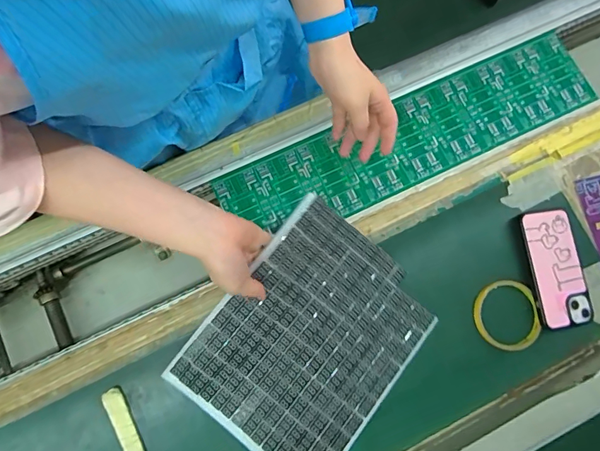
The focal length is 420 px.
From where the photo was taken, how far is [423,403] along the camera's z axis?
52.5 centimetres

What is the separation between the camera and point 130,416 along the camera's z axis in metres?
0.515

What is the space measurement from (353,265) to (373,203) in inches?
3.86

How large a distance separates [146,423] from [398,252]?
1.227ft

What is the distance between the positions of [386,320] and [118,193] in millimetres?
334

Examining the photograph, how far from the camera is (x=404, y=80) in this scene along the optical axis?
1.909 ft

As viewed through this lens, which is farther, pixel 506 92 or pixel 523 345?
pixel 506 92

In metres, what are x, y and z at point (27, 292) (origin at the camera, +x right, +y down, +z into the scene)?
(-0.400, 0.096, 0.634)

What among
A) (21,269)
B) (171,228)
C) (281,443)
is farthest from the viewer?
(21,269)

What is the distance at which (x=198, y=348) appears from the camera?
500 mm

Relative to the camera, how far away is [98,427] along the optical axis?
0.510m

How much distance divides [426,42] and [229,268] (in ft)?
4.835

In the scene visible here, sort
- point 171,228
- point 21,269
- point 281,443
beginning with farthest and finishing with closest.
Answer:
1. point 21,269
2. point 281,443
3. point 171,228

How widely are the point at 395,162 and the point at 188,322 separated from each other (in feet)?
1.126

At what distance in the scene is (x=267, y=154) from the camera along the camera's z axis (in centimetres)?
57.3

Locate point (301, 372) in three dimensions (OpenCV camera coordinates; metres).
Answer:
(0.002, 0.172, 0.507)

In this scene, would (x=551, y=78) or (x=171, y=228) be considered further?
(x=551, y=78)

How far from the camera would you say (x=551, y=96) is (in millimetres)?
593

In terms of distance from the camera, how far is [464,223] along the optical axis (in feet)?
1.833

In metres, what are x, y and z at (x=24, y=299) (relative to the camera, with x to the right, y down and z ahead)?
(-0.401, 0.107, 0.632)

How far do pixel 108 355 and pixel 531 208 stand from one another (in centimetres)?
56.8

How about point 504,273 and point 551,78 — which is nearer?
point 504,273

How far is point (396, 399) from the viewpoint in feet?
1.721
